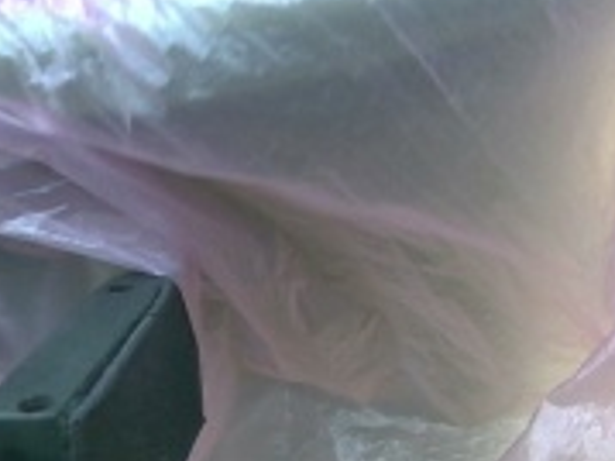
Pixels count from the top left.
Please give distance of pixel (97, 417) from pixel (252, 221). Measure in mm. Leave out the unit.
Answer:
39
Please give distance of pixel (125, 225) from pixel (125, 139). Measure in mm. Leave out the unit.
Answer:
13
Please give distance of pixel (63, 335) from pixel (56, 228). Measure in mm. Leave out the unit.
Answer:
20
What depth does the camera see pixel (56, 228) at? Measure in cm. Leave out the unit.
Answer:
9.8
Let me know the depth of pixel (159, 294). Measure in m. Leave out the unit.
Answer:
0.091
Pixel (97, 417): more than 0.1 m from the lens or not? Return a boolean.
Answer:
false
